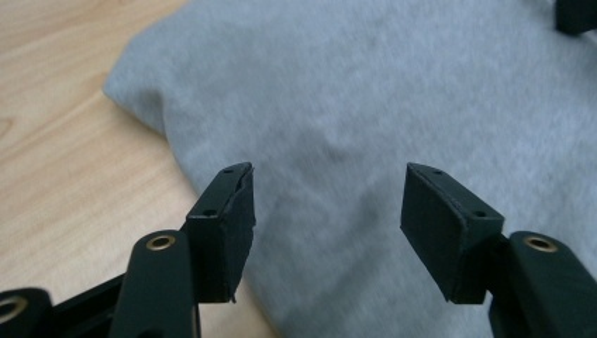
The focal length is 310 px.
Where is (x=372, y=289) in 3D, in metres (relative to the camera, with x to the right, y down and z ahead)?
(0.022, 0.035, 0.090)

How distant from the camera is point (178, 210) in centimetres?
12.9

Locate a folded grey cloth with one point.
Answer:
[366,90]

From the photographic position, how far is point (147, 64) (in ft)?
0.462

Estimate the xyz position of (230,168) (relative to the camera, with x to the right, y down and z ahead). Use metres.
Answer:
(-0.021, 0.000, 0.092)

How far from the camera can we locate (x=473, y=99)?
0.461 ft

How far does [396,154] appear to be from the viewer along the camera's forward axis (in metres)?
0.116

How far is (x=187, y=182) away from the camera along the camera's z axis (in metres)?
0.135

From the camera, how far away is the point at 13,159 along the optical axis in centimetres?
13.7

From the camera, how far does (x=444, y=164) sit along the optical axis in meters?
0.118

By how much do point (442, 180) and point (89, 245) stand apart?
0.131 metres

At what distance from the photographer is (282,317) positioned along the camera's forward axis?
8.9 centimetres

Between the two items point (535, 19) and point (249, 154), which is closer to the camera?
point (249, 154)

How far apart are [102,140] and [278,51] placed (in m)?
0.094

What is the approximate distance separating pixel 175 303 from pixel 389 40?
155 mm

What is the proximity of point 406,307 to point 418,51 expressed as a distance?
12.6 centimetres

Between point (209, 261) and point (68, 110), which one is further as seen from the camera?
point (68, 110)
